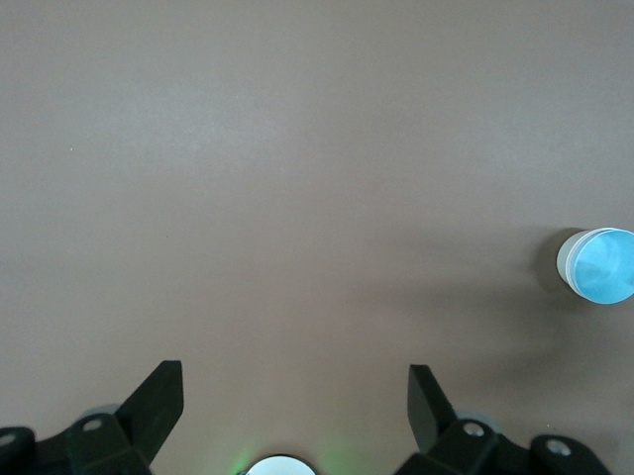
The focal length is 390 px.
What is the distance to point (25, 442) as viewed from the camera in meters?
0.097

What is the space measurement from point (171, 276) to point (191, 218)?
0.354 ft

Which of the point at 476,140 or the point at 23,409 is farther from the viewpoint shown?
the point at 23,409

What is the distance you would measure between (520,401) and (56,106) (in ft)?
3.074

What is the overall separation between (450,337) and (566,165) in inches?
13.55

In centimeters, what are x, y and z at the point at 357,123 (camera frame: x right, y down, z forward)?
(5.9, -19.0, 61.4)

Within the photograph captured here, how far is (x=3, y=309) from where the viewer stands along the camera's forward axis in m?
0.667

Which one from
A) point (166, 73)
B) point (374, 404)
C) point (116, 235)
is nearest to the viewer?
point (166, 73)

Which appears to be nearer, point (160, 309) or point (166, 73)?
point (166, 73)

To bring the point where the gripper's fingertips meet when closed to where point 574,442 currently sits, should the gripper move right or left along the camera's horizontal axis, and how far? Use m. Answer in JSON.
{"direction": "right", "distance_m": 0.075}

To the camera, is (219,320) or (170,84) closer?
(170,84)

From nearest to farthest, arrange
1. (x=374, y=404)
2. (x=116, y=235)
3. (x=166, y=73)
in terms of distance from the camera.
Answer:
(x=166, y=73) → (x=116, y=235) → (x=374, y=404)

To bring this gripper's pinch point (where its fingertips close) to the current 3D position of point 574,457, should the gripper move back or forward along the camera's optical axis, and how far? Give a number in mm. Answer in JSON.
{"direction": "back", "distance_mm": 73}

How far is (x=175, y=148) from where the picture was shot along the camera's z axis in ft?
2.042

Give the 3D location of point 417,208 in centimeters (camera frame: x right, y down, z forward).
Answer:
(16.1, -5.5, 63.5)

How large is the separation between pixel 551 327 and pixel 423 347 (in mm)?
225

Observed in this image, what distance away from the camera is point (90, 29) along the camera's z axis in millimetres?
594

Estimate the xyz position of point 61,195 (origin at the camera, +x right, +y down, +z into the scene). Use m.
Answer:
(-0.431, -0.078, 0.636)

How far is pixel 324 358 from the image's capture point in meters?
0.677

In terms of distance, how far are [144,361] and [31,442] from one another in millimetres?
649

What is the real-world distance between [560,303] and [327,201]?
0.439m

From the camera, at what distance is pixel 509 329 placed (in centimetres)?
66.5

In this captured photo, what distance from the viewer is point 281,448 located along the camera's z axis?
0.707 metres

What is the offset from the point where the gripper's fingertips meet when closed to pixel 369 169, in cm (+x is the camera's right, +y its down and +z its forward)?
(9.2, -18.0, 46.1)

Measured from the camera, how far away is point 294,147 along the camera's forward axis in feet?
2.037

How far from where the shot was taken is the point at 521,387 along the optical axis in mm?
681

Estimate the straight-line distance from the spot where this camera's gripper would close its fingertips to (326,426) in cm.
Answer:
60.1
